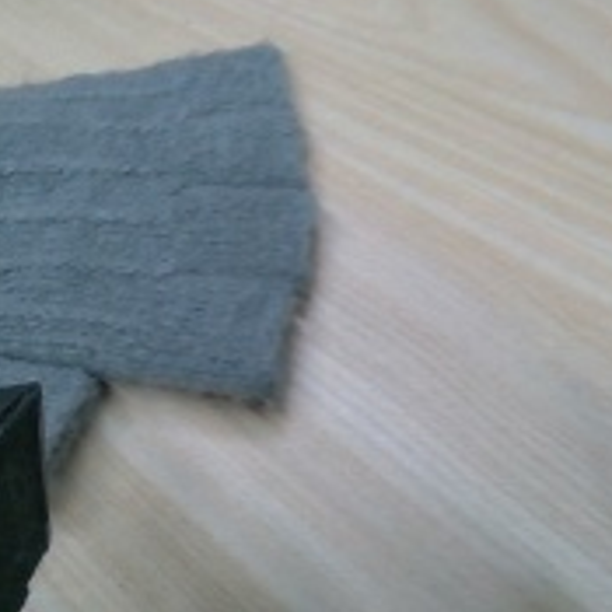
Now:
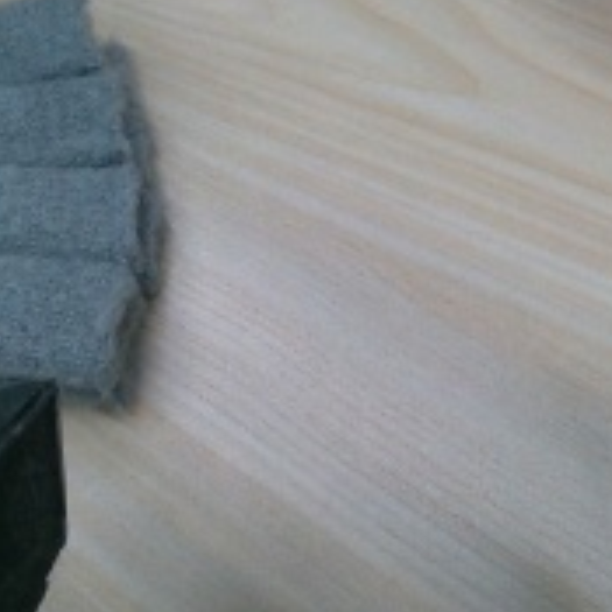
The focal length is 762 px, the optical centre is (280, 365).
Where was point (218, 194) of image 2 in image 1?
[368, 202]
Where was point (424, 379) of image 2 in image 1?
[576, 406]
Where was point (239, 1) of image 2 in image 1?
[390, 11]
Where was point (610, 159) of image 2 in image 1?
out of view
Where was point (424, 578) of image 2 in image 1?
[573, 607]
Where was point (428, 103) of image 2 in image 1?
[582, 127]
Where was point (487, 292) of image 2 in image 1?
out of view
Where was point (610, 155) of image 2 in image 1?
out of view
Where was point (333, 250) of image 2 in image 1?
[484, 268]
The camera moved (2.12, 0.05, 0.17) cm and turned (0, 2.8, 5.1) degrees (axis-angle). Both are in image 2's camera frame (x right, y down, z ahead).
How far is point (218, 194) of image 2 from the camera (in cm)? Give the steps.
Match in image 1: (368, 202)
Lens distortion: small
Without the rotation = (368, 202) rotated by (0, -2.8, -5.1) degrees = (316, 197)
Parallax in x = 316 − 218 = 98 px
Pixels from centre = 316 − 280 = 36 px
Depth = (focal length × move right − pixels from centre × move ahead) ÷ parallax = (762 × 2.12 − 36 × 0.17) ÷ 98 = (1615.44 − 6.12) ÷ 98 = 1609.32 ÷ 98 = 16.4 cm
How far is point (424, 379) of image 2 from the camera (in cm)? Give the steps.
Match in image 1: (576, 406)
Lens distortion: small
Without the rotation = (576, 406) rotated by (0, -2.8, -5.1) degrees = (536, 381)
Parallax in x = 536 − 424 = 112 px
Pixels from centre = 536 − 280 = 256 px
Depth = (focal length × move right − pixels from centre × move ahead) ÷ parallax = (762 × 2.12 − 256 × 0.17) ÷ 112 = (1615.44 − 43.52) ÷ 112 = 1571.92 ÷ 112 = 14.0 cm
